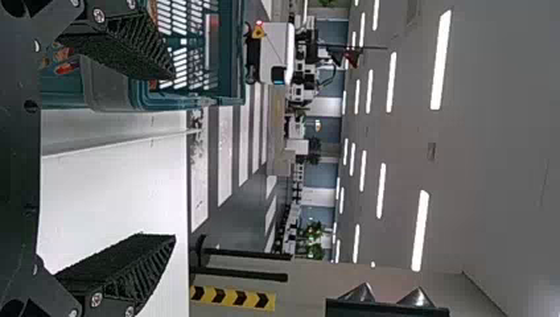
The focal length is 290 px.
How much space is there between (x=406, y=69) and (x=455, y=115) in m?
2.261

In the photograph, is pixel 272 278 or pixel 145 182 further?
pixel 272 278

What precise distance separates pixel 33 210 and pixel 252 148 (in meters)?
4.936

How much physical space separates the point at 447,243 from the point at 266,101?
4.220 m

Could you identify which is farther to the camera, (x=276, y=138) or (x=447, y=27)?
(x=276, y=138)

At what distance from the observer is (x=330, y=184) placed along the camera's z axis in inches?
463.85

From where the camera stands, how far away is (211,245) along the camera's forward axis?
3165 millimetres

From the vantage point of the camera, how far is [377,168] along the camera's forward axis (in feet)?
23.047

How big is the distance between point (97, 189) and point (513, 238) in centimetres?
293.9

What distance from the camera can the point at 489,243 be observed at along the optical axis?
8.478ft

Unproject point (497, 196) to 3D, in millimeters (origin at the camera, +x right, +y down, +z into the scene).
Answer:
(1936, 348, 2531)

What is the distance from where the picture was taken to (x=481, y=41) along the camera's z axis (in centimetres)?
291.6

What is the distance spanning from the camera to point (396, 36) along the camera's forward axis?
596.0cm

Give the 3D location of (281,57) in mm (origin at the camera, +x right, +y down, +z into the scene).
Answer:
(23, -1240, 3553)

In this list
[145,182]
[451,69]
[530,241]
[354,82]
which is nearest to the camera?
[145,182]

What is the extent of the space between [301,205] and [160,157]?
11.986 metres

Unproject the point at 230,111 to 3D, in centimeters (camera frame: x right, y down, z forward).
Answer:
(-61.4, -56.4, 354.7)

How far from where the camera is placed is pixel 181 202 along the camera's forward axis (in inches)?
25.15

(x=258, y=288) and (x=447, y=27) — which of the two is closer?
(x=258, y=288)

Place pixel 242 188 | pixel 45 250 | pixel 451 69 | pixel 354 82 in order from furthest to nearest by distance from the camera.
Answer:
pixel 354 82
pixel 242 188
pixel 451 69
pixel 45 250

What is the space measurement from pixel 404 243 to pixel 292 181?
7749 millimetres

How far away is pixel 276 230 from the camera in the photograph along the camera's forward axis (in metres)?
9.681

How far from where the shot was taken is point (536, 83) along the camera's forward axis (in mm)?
2153
